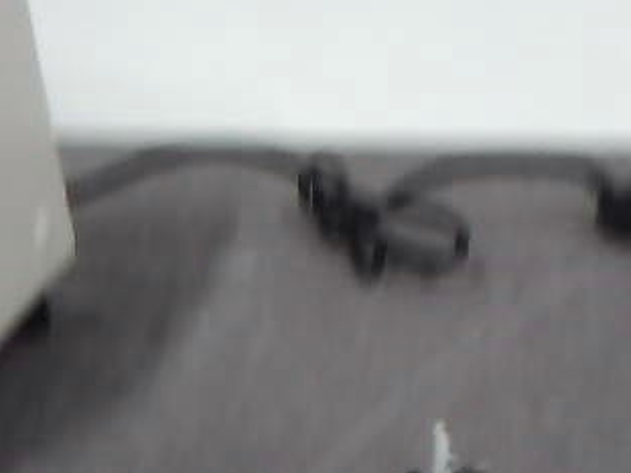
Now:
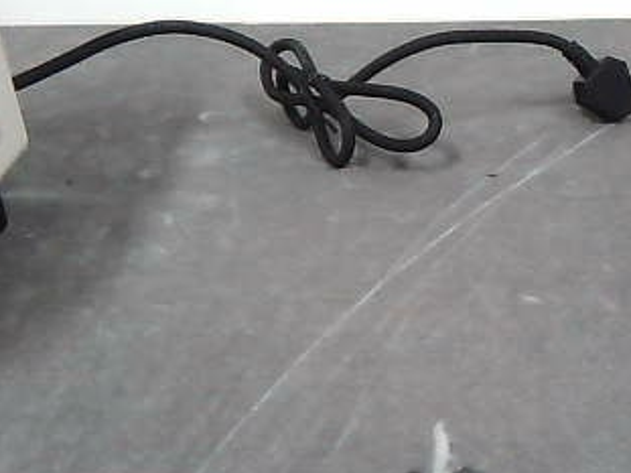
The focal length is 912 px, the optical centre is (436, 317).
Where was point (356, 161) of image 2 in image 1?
[386, 271]
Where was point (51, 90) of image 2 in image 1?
[101, 201]
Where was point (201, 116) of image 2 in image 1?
[241, 229]
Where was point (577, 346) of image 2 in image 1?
[598, 460]
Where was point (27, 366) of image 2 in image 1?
[65, 462]
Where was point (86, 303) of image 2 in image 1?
[124, 403]
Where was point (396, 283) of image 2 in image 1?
[422, 393]
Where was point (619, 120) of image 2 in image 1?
out of view
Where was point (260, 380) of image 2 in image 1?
out of view
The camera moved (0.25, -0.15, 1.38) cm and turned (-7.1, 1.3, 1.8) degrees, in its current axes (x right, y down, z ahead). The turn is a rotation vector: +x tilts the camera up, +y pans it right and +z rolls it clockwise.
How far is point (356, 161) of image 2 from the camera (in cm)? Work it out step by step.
Match in image 1: (386, 271)
Lens distortion: small
Without the rotation = (386, 271) rotated by (7.1, -1.3, -1.8) degrees = (361, 158)
Shift in x = 361 - 356 = 5 px, too small to triangulate
Estimated depth ≈ 50.6 cm
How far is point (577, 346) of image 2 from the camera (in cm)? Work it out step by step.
Match in image 1: (598, 460)
Lens distortion: small
Without the rotation = (598, 460) rotated by (7.1, -1.3, -1.8) degrees = (578, 341)
Shift in y = 341 - 346 = -5 px, too small to triangulate
Estimated depth ≈ 35.5 cm
